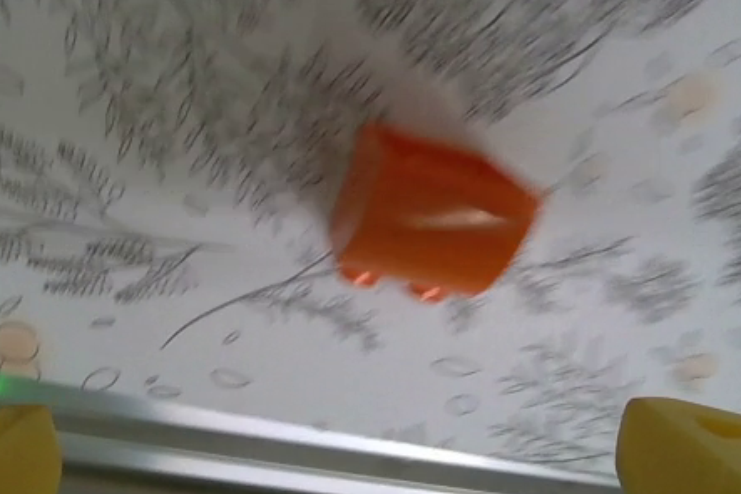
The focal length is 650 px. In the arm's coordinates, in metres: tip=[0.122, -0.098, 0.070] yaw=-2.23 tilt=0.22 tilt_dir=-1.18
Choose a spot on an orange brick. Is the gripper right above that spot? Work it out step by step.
Orange brick: pixel (432, 233)
Where the gripper would land: (306, 272)
Offset right in the picture: about 0.024 m
Offset up in the picture: about 0.015 m
Picture right, in the arm's axes = (cos(yaw), sin(yaw)) = (cos(-2.23), sin(-2.23)) = (-0.612, -0.790)
Picture up, in the arm's axes = (-sin(yaw), cos(yaw)) = (0.790, -0.612)
Move = offset right * picture right + offset up * picture up = 0.024 * (-0.612, -0.790) + 0.015 * (0.790, -0.612) = (-0.003, -0.028) m
New position = tip + move = (0.122, -0.098) + (-0.003, -0.028) = (0.119, -0.126) m
Length of the move = sqrt((-0.003)^2 + (-0.028)^2) = 0.028 m
Lined up (within 0.02 m)? 0.028 >= 0.02, so no
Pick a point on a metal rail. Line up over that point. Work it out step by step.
Metal rail: pixel (203, 449)
Where the gripper would land: (306, 272)
Offset right in the picture: about -0.028 m
Offset up in the picture: about -0.049 m
Picture right, in the arm's axes = (cos(yaw), sin(yaw)) = (cos(-2.23), sin(-2.23)) = (-0.612, -0.790)
Picture up, in the arm's axes = (-sin(yaw), cos(yaw)) = (0.790, -0.612)
Move = offset right * picture right + offset up * picture up = -0.028 * (-0.612, -0.790) + (-0.049) * (0.790, -0.612) = (-0.022, 0.052) m
New position = tip + move = (0.122, -0.098) + (-0.022, 0.052) = (0.100, -0.046) m
Length of the move = sqrt((-0.022)^2 + 0.052^2) = 0.056 m
Lined up to begin with (within 0.02 m)? 0.056 >= 0.02, so no
